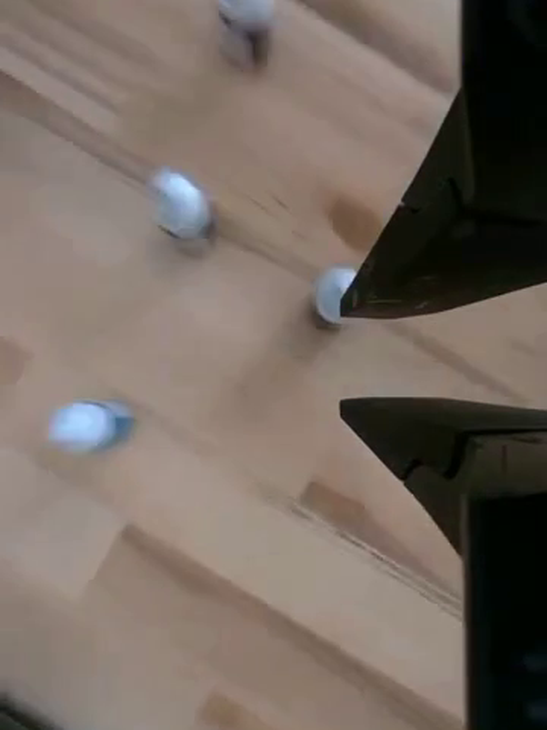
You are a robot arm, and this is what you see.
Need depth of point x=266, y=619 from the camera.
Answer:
It's roughly 7.8 inches from the lens.
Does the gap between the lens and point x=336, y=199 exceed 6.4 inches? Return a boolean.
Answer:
true
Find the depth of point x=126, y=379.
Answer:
Looks like 8.0 inches.
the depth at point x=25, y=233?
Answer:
It's roughly 8.1 inches from the lens.
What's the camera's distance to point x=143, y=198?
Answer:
Somewhere near 8.2 inches.
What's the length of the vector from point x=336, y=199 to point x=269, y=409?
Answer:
They're about 3.6 inches apart.
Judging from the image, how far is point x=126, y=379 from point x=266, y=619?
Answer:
It's about 4.6 inches.
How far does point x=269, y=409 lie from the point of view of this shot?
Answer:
Depth: 8.0 inches.
